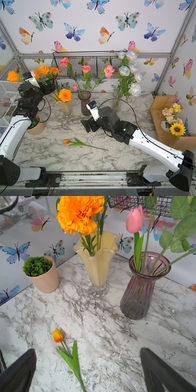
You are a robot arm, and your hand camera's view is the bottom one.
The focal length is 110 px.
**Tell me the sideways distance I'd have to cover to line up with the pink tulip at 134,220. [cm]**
9.5 to the right

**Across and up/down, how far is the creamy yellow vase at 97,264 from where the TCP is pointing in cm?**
3.4 to the right and 1.0 up

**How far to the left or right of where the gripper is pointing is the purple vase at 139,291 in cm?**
15.3 to the right

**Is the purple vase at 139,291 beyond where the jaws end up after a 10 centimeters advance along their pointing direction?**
Yes.

